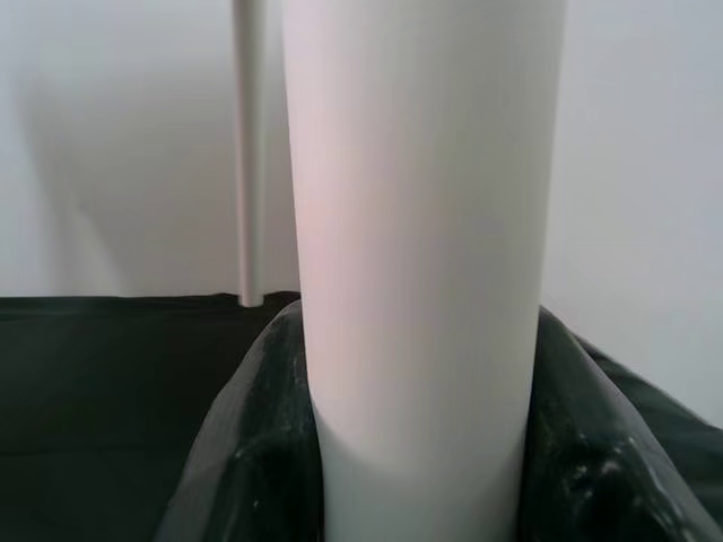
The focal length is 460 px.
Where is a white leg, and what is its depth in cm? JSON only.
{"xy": [398, 206], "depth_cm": 5.6}
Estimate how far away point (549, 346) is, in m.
0.069
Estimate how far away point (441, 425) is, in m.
0.058
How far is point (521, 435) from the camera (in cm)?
6.3
